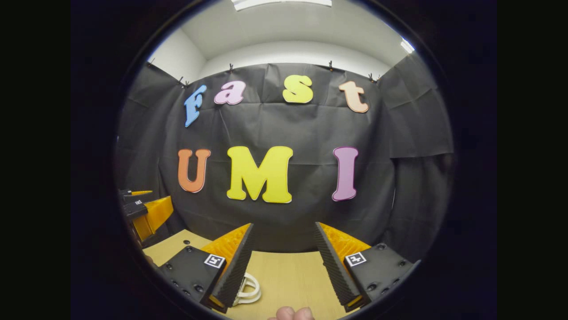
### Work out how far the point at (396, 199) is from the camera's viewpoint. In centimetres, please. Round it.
80 centimetres

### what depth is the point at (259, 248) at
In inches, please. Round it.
30 inches

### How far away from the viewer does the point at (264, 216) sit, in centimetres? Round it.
75 centimetres

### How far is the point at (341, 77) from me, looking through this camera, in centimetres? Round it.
88 centimetres

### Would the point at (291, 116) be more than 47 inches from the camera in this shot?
no

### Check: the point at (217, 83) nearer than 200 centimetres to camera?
yes

